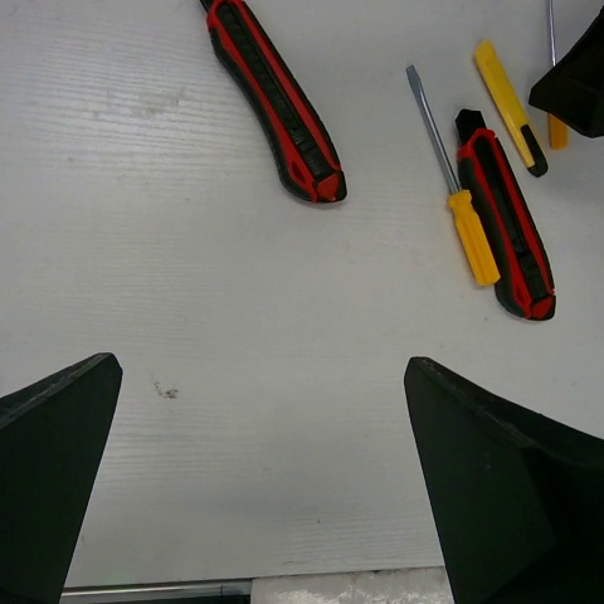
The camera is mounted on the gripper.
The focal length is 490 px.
How much reach is still needed along the approach axis to get level with the screwdriver at x=469, y=227? Tell me briefly.
The screwdriver at x=469, y=227: 7.0 inches.
to reach the screwdriver at x=469, y=227 do the jaws go right?
yes
